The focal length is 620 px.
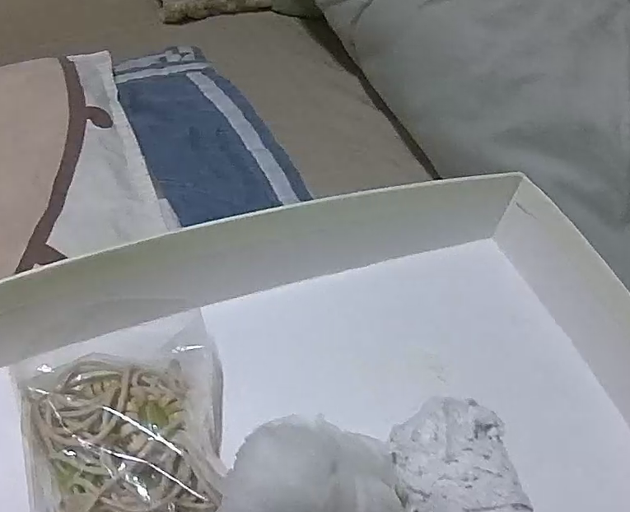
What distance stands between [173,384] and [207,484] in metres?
0.04

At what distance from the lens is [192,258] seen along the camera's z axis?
0.26 meters

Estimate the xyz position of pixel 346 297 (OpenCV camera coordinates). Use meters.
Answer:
(0.015, 0.021, 0.305)

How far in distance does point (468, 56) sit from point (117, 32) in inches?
12.54

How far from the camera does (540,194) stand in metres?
0.32

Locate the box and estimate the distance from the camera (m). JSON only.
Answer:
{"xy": [570, 237], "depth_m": 0.307}

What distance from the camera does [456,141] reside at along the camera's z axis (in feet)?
1.22

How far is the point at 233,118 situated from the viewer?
0.39 m

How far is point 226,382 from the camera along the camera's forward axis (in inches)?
10.19

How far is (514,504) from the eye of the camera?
0.20m

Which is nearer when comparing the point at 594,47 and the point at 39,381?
the point at 39,381

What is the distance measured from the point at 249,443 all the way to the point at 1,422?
0.12 metres

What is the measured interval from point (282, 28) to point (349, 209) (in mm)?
334

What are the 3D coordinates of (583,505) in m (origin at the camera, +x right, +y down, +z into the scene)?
(0.125, 0.109, 0.246)

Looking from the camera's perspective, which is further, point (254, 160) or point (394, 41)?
point (394, 41)

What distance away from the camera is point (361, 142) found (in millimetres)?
430

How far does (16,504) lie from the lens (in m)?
0.20

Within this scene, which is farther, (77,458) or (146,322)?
(146,322)
